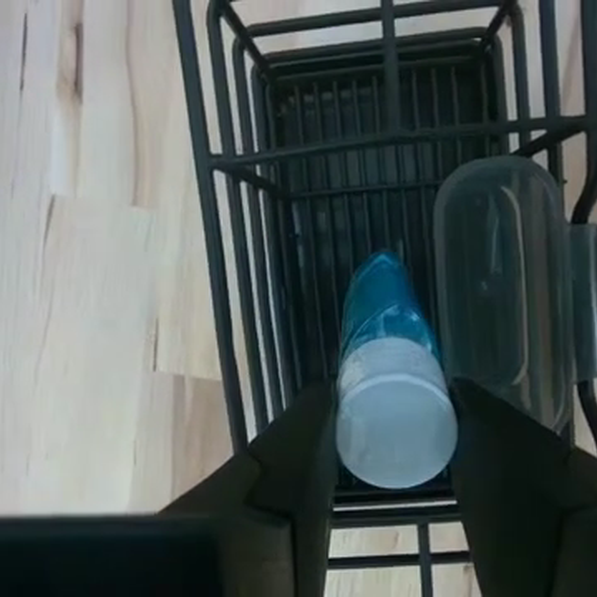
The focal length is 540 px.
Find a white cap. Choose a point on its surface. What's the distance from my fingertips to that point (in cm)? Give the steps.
Where the fingertips would meet: at (394, 397), depth ≈ 11.0 cm
White cap: at (395, 436), depth ≈ 9.2 cm
Forward = object depth − fingertip depth = 9.2 − 11.0 = -1.8 cm
Right of the fingertips ≈ -0.1 cm
Down from the fingertips ≈ 0.4 cm
Total distance = √(forward² + right² + down²) = √((-1.8)² + (-0.1)² + 0.4²) = 1.8 cm
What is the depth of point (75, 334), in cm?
21.0
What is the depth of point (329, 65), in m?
0.191
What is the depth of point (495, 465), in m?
0.076
